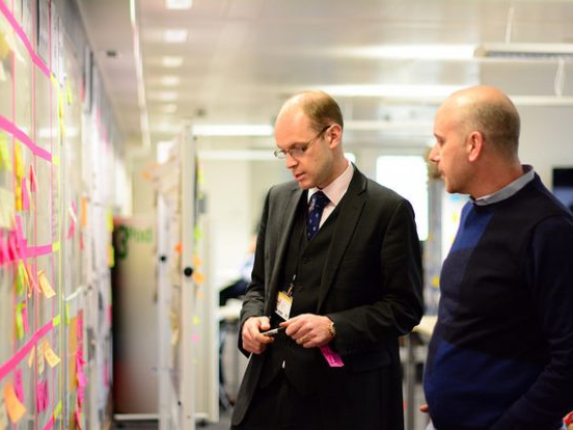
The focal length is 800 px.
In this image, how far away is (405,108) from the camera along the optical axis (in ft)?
33.3

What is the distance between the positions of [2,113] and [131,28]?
3.43 meters

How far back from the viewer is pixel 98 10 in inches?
179

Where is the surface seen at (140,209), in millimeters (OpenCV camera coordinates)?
(-2584, -101, 14110)

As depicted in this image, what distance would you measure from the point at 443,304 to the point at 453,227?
6.12m

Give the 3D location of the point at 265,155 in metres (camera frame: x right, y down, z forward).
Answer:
(-0.32, -0.89, 11.91)

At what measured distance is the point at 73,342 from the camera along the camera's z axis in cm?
342

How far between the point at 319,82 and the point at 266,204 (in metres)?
6.26

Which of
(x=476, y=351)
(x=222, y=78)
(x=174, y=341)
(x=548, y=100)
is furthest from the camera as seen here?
(x=222, y=78)

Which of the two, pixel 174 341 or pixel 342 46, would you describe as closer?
pixel 174 341

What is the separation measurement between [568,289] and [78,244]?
8.39 feet

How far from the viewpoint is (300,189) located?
227 centimetres

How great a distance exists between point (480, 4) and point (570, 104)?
4.87ft

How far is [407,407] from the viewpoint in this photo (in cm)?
483

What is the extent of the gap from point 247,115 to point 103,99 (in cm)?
401

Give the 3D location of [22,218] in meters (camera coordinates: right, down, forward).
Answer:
(-0.68, 0.01, 2.05)

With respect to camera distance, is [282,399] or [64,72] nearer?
[282,399]

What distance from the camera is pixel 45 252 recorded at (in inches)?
99.4

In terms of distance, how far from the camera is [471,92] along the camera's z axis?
1.77m

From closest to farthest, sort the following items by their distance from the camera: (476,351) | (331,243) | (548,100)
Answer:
(476,351), (331,243), (548,100)

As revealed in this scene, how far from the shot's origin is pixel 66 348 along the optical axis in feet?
10.5

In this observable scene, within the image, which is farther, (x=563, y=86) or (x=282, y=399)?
(x=563, y=86)

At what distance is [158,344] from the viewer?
559 centimetres
